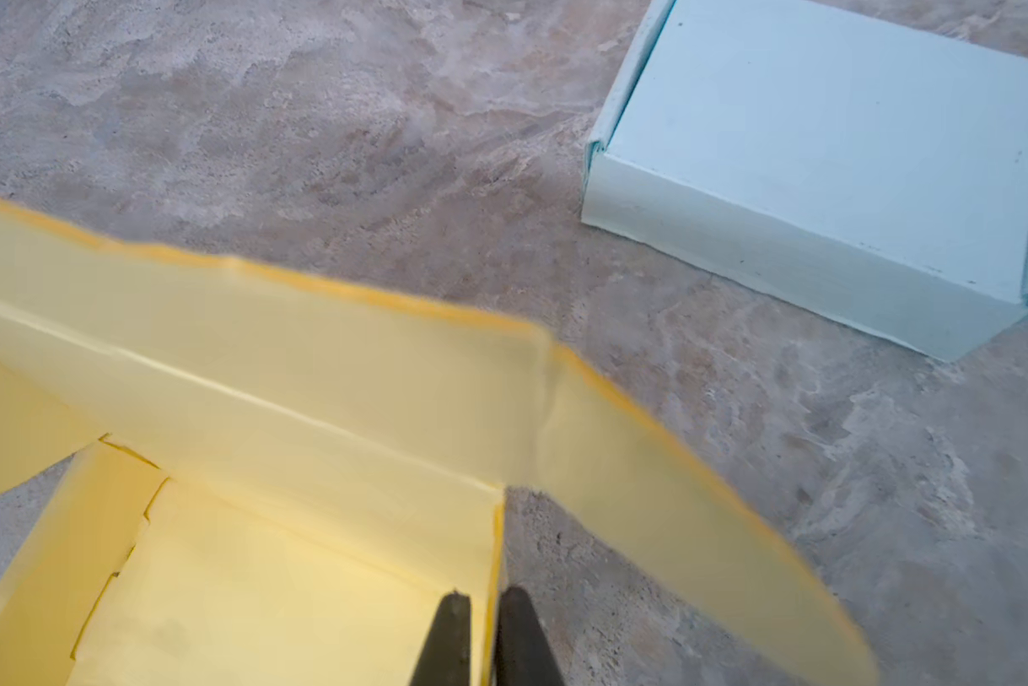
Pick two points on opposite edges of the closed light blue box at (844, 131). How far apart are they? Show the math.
Physical span ≈ 11.4 cm
Endpoints: (798, 305), (875, 19)
Apparent span = √((875 - 798)² + (305 - 19)²) = 296 px
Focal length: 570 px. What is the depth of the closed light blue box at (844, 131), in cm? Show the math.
Depth = focal length × physical span / apparent span = 570 × 11.4 / 296 = 22.0 cm
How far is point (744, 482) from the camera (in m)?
0.206
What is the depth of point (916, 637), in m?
0.184
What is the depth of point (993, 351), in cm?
21.7
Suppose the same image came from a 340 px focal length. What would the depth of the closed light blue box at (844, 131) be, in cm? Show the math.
Depth = focal length × physical span / apparent span = 340 × 11.4 / 296 = 13.1 cm
